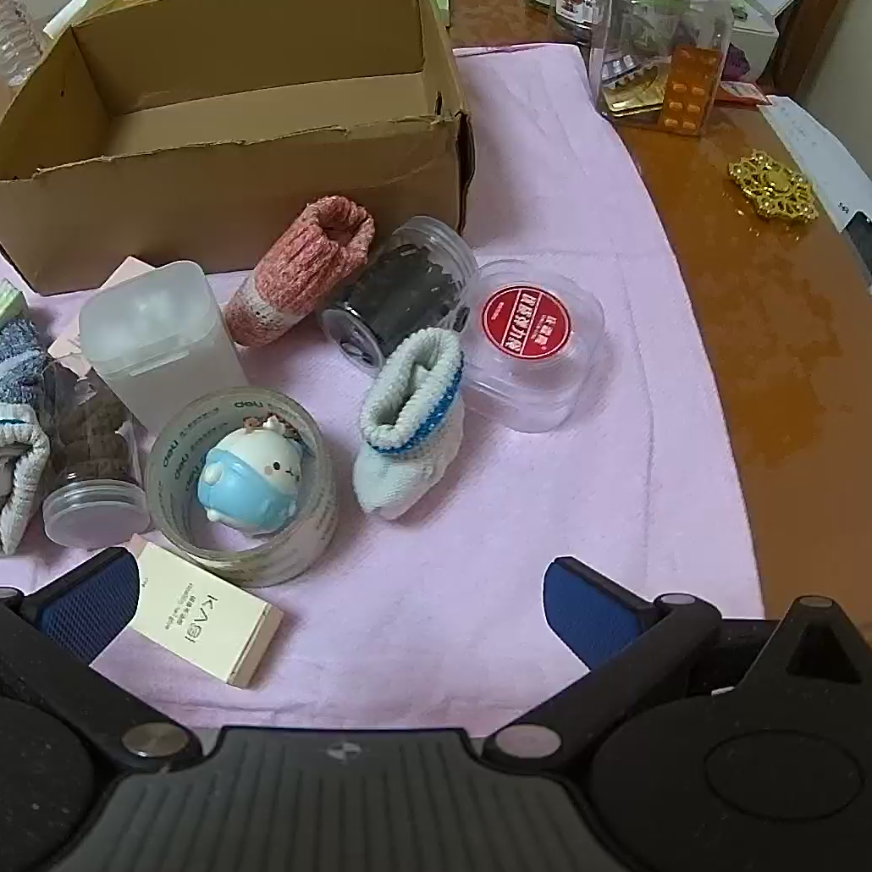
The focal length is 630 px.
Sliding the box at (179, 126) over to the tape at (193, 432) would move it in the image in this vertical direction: down.
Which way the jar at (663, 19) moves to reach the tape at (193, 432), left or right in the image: left.
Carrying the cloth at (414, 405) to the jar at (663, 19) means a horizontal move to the right in the frame.
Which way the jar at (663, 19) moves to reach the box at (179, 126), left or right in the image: left.
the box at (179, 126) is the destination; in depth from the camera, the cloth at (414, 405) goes farther
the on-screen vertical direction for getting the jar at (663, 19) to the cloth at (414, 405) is down
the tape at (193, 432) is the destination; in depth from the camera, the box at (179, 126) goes closer
